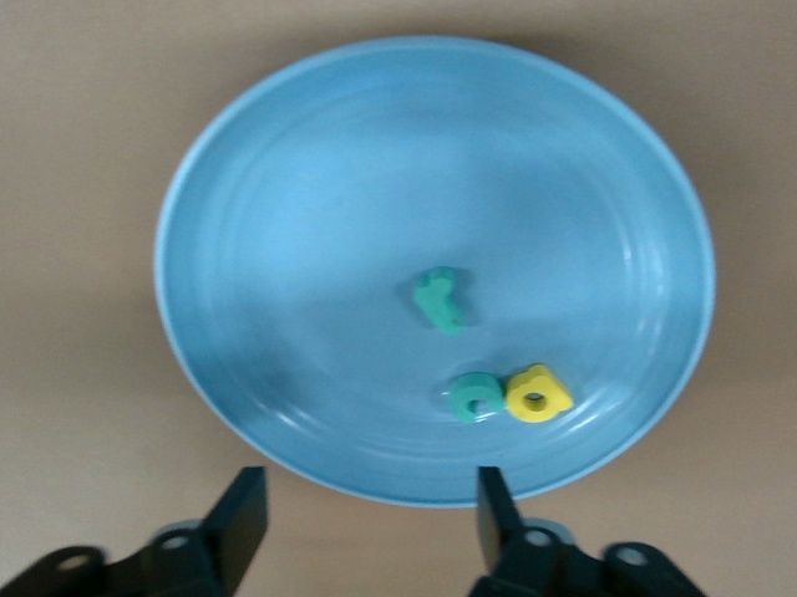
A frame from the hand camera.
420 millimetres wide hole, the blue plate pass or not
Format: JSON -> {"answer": true}
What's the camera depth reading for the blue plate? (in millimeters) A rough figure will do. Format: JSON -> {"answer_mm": 164}
